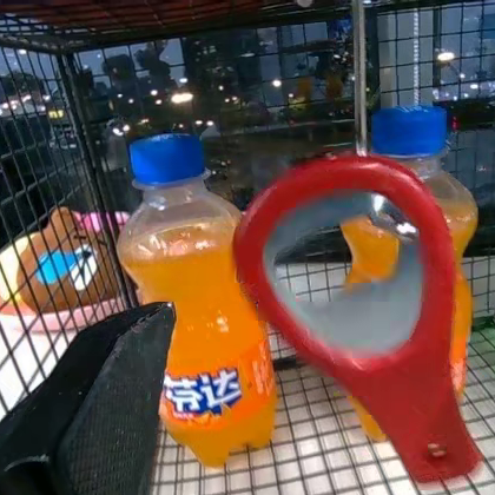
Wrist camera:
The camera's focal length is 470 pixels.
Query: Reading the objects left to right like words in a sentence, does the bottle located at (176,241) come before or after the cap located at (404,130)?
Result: before
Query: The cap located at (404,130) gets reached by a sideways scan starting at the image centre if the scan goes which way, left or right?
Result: right
